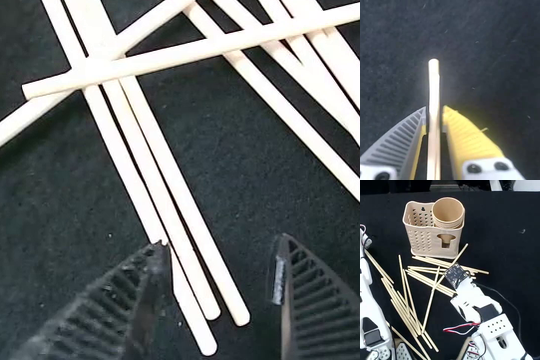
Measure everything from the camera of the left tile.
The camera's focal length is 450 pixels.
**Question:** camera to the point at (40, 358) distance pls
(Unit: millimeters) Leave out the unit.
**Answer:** 94

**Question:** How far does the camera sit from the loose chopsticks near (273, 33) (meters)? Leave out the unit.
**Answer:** 0.159

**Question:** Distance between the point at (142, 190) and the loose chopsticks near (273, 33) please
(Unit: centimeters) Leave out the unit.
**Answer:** 7.2

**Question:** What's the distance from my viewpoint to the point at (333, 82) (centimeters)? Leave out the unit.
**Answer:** 16.4

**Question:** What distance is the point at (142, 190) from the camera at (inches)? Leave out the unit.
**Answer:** 6.4

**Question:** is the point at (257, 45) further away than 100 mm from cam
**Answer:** Yes

